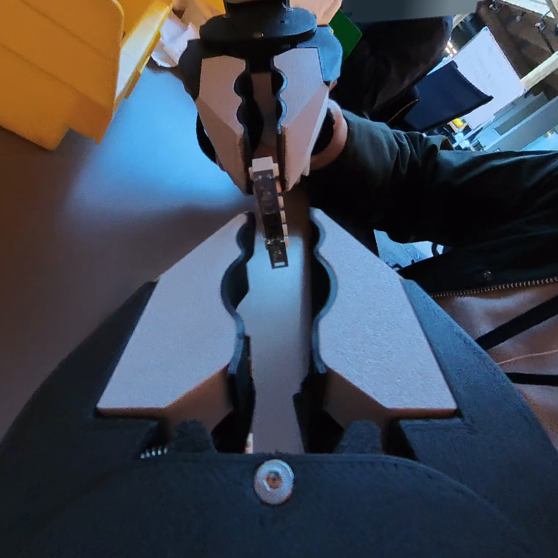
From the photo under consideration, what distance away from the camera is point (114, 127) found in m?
0.24

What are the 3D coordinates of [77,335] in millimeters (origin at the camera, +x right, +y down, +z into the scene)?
(-91, 24, 161)

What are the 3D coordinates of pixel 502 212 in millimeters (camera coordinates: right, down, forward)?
(259, -80, 380)

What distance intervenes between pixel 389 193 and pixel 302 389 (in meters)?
0.29

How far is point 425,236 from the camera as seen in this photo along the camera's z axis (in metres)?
0.44

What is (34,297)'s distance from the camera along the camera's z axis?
0.513ft

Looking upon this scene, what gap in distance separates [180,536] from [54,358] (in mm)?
131

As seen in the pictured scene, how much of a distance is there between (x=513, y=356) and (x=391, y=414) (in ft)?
1.03

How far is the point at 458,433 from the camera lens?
0.06 meters

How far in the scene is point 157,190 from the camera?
23.8cm

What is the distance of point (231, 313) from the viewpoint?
86 millimetres

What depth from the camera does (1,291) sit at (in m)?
0.15

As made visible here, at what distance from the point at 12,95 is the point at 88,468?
191 mm

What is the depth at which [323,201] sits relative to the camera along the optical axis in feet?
1.30

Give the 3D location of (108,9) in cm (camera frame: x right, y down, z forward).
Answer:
(-6.9, -11.0, 12.9)

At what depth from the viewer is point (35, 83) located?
158 mm
